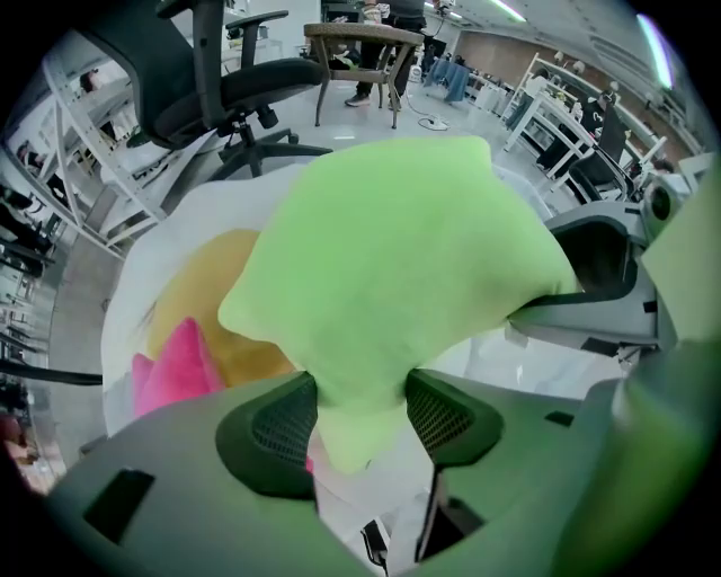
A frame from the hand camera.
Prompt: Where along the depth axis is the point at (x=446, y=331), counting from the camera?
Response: About 89 mm

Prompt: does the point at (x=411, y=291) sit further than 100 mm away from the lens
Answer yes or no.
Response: No

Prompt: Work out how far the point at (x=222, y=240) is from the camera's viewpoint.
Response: About 281 mm

